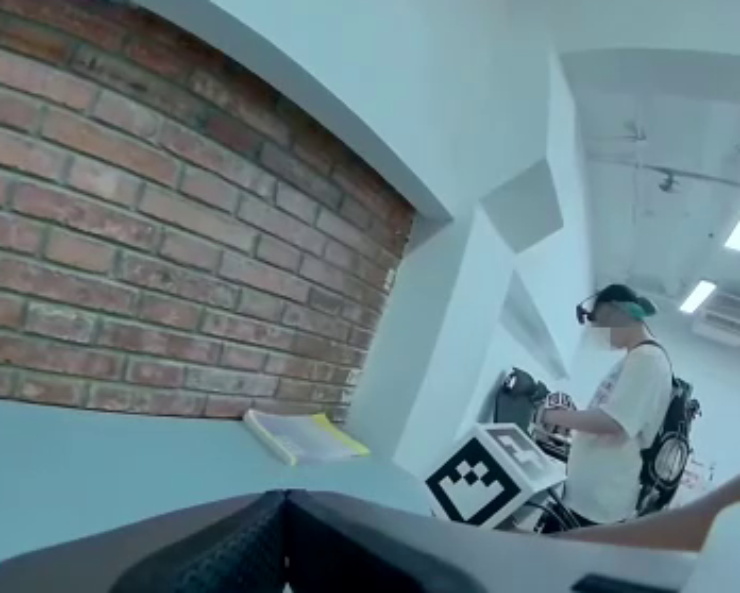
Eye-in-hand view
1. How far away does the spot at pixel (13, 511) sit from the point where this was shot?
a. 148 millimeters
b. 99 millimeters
a
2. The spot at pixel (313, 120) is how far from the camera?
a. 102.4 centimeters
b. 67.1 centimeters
b
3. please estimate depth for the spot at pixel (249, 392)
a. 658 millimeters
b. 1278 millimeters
a
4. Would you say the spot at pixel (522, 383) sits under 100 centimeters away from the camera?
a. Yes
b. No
b
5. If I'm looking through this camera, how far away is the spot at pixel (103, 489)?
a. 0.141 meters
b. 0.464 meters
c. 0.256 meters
c
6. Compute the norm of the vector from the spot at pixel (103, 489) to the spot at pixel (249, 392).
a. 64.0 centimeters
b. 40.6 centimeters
b
